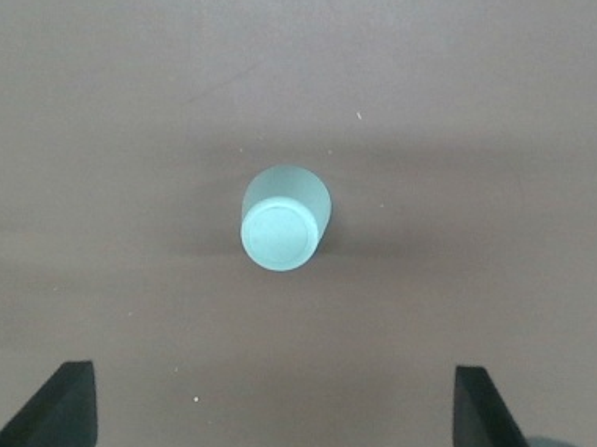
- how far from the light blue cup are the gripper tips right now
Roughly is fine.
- around 11 in
